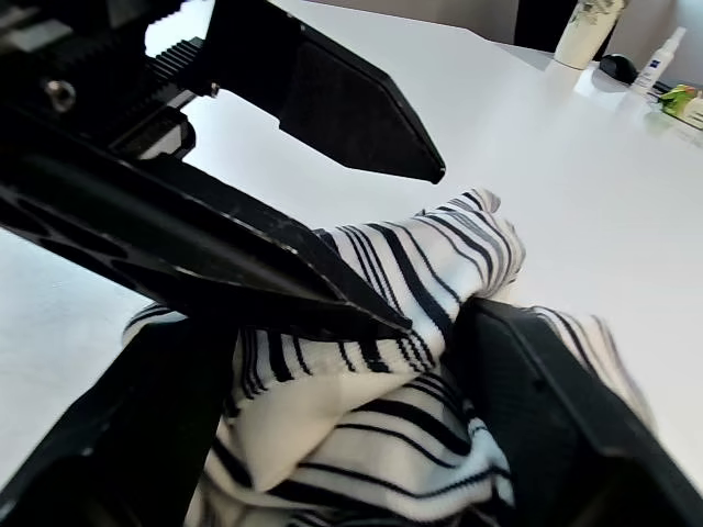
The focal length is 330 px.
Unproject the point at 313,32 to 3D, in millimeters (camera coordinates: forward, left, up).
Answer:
(92, 10, 69)

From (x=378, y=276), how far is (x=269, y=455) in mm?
55

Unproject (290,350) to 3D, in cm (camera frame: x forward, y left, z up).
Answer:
(8.6, 1.5, -1.7)

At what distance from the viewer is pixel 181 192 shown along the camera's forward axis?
0.198 feet

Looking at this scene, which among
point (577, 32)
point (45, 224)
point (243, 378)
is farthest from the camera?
point (577, 32)

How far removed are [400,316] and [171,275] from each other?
48 mm

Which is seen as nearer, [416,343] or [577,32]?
[416,343]

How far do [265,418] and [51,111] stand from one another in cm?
7.9

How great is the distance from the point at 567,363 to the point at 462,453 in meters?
0.031

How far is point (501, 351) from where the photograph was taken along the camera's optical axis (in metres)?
0.070

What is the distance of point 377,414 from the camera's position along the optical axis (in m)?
0.085

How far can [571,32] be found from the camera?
0.711 metres

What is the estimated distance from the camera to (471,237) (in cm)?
11.5

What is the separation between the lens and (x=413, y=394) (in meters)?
0.083

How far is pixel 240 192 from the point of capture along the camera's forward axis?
0.067 meters

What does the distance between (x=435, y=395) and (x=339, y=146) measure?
81 millimetres

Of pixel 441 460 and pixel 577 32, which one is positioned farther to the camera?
pixel 577 32

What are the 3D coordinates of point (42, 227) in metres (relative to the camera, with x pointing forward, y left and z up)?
(0.064, 0.060, 0.011)

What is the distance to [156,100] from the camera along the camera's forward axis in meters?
0.084

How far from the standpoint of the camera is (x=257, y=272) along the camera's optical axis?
64 millimetres

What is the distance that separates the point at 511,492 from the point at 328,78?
11.0cm

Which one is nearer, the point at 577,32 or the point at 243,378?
the point at 243,378

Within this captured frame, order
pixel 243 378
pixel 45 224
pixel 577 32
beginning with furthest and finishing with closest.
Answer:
pixel 577 32 > pixel 243 378 > pixel 45 224
